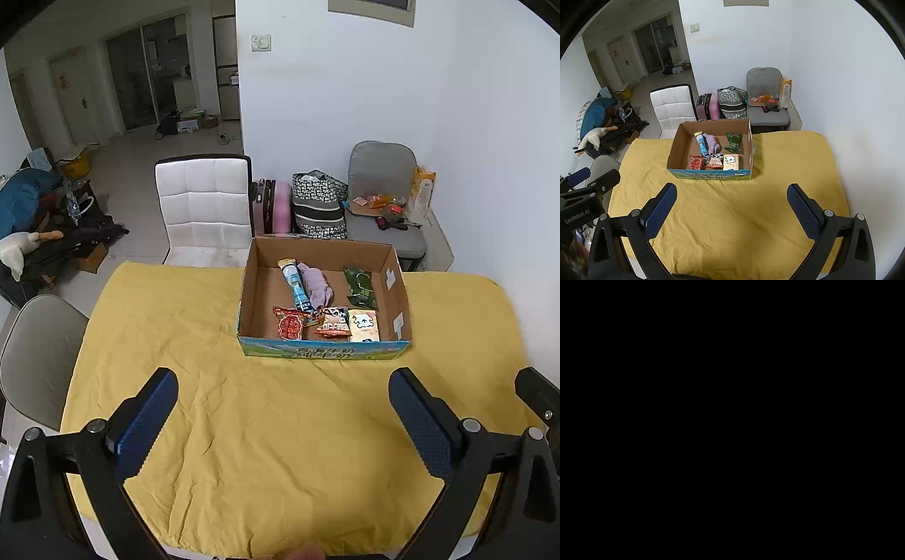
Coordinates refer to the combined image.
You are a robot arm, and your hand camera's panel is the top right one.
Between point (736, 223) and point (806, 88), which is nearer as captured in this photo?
point (736, 223)

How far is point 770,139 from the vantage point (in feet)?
2.058

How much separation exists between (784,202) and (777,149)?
0.244m

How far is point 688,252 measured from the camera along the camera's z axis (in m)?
0.353

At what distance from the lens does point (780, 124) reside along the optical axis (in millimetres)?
1148

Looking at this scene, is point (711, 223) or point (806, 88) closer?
point (711, 223)

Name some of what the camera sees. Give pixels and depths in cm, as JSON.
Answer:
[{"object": "red packet", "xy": [696, 162], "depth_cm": 55.1}, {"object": "brown snack packet", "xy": [716, 162], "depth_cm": 52.4}, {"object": "grey armchair", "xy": [764, 82], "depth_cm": 117.8}, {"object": "white padded chair", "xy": [673, 107], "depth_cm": 99.1}, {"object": "blue tube", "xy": [702, 144], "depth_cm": 60.6}, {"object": "cardboard box", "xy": [674, 146], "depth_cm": 53.7}]

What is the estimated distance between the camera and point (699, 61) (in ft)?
3.649

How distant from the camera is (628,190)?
0.500 meters

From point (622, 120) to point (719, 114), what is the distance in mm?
1704

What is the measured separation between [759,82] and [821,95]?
0.719 m

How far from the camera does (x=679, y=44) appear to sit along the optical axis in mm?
2853

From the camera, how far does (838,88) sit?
1.404 ft

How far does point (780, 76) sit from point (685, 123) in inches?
40.67

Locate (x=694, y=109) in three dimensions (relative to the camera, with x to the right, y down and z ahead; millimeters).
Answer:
(-293, -279, 1016)

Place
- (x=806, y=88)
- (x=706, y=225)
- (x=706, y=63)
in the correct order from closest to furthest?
(x=706, y=225), (x=806, y=88), (x=706, y=63)

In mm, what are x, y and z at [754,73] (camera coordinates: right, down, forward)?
(221, -693, 1146)

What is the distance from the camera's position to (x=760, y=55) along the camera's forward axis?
102.6 centimetres
